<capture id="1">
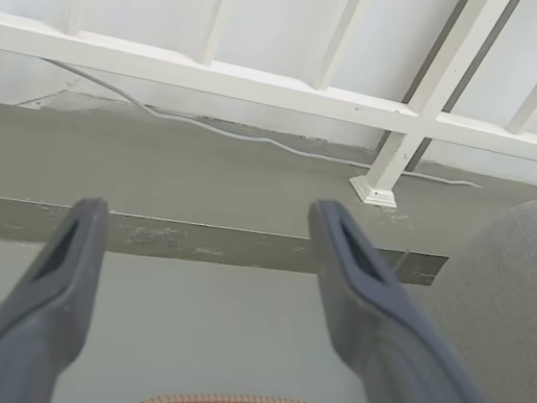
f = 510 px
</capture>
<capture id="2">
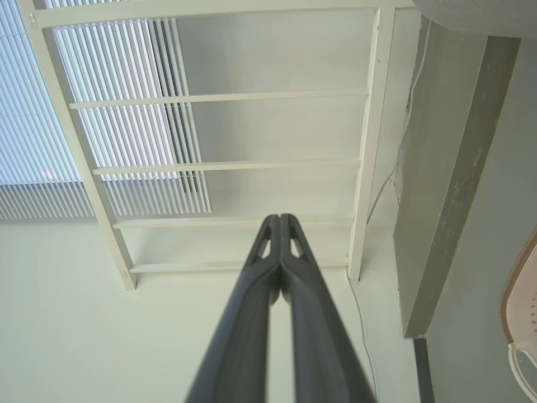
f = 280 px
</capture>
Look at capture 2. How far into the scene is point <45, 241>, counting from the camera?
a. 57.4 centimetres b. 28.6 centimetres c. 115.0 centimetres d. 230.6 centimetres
c.
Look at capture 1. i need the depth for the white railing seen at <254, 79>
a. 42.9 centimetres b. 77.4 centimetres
b.
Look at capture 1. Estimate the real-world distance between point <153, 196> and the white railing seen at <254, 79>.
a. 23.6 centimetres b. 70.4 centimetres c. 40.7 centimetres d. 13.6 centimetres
a.
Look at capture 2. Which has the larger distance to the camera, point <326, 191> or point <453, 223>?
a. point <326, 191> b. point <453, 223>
a.
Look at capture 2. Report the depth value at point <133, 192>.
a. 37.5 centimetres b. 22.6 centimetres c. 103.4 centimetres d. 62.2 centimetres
c.
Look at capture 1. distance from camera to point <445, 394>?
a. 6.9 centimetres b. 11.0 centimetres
a.
